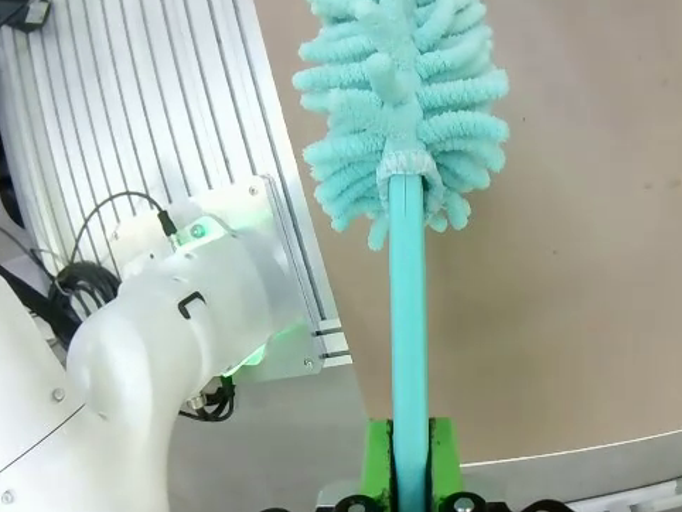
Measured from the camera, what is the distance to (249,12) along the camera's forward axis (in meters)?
0.52

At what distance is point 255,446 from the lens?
4.924 feet

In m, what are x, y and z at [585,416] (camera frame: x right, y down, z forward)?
(0.212, 0.138, 0.393)

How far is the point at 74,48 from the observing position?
0.59 meters

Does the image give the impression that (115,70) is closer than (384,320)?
No

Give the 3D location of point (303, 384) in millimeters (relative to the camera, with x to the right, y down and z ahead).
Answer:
(-108, 357, 1399)

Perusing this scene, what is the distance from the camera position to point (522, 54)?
13.25 inches

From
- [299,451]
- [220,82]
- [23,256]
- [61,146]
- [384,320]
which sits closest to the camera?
[384,320]

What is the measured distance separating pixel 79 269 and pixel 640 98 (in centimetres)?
69.6

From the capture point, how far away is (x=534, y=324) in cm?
38.5

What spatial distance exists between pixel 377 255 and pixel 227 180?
0.817 feet

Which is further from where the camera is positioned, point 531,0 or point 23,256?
point 23,256

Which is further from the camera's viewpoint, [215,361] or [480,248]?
[215,361]

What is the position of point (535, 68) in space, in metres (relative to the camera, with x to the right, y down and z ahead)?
(0.138, -0.139, 0.337)

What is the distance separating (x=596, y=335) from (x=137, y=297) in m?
0.39

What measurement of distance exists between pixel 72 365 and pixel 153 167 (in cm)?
30.7

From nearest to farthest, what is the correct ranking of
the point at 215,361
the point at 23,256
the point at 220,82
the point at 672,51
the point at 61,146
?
the point at 672,51, the point at 215,361, the point at 220,82, the point at 61,146, the point at 23,256

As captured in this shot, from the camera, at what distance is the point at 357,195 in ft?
0.50

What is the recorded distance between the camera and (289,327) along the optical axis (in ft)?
1.94

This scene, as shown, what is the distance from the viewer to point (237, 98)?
54.9 centimetres

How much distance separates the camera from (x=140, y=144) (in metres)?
0.59

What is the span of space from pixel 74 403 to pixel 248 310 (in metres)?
0.23

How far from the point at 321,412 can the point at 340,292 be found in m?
1.07
